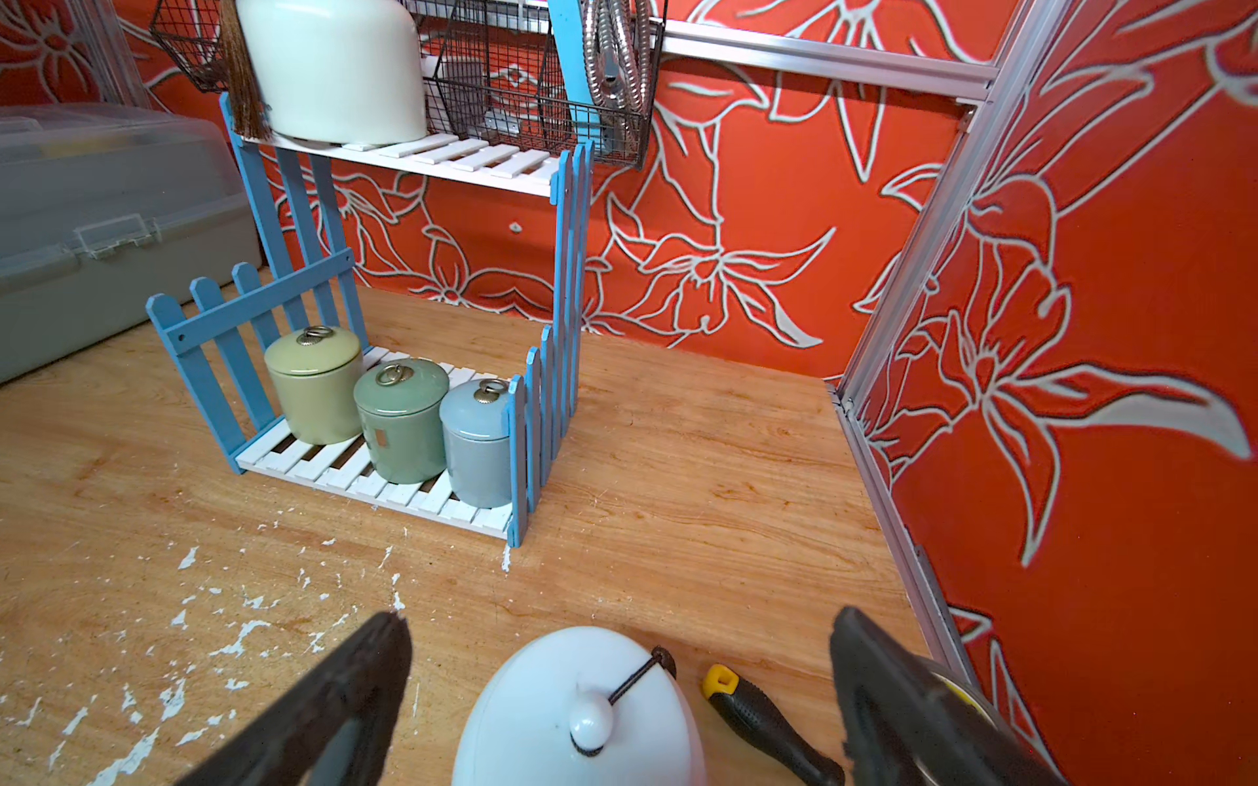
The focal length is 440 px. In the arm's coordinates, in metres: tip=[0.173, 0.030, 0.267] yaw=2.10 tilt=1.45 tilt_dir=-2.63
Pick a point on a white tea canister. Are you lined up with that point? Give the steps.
White tea canister: pixel (578, 707)
Going straight down, the gripper lands: below the picture
Gap right in the picture ≈ -0.003 m
Gap up in the picture ≈ 0.035 m
Picture right, in the arm's axes = (cos(yaw), sin(yaw)) = (cos(2.10), sin(2.10)) = (-0.505, 0.863)
Picture up, in the arm's axes = (-sin(yaw), cos(yaw)) = (-0.863, -0.505)
Move = gap right × picture right + gap up × picture up = -0.003 × (-0.505, 0.863) + 0.035 × (-0.863, -0.505) = (-0.029, -0.020) m
Goal = tip + move = (0.173, 0.030) + (-0.029, -0.020) = (0.144, 0.010) m
Length of the move = √((-0.029)² + (-0.020)²) = 0.035 m
Lined up (within 0.02 m)? 0.035 ≥ 0.02, so no
